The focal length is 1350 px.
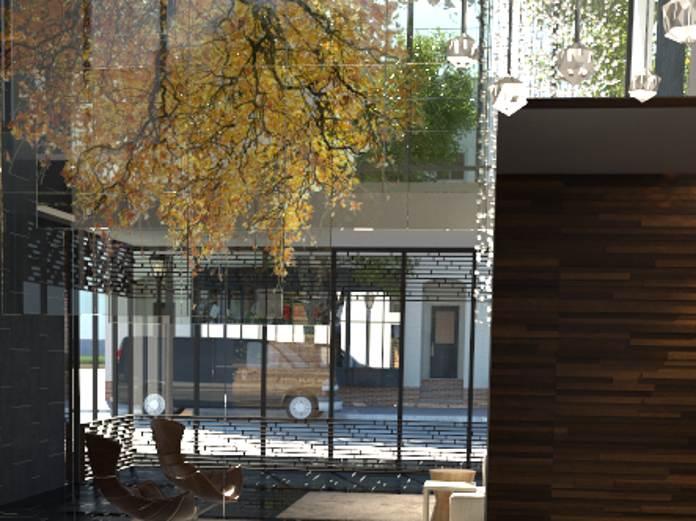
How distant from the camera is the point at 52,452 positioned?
735 cm

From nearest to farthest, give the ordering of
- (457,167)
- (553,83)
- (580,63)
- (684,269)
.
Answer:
(580,63) → (457,167) → (553,83) → (684,269)

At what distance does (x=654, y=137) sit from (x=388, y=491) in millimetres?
2801

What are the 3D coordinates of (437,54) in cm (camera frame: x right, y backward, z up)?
(39, -635, 89)

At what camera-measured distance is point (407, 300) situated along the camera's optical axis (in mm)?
7209

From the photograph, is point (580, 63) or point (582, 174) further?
point (582, 174)

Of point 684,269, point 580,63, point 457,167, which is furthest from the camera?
point 684,269

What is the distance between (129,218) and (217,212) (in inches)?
16.5

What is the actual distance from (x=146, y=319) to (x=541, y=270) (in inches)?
145

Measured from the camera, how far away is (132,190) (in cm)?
645

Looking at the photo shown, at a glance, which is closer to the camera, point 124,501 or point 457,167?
point 457,167

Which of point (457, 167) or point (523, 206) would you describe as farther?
point (523, 206)

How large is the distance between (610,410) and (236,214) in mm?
4468

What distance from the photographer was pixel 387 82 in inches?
250

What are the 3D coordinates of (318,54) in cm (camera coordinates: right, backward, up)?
(-14, -640, 91)

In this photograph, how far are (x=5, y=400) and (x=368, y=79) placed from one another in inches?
107

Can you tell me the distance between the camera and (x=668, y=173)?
32.8 feet

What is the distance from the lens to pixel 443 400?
7151 millimetres

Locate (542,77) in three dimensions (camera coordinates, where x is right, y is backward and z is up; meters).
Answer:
(0.98, -7.21, 0.90)

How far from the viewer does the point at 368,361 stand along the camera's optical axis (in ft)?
23.6

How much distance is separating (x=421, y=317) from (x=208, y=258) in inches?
52.9

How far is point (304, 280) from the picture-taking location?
23.9ft

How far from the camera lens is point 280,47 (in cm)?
642
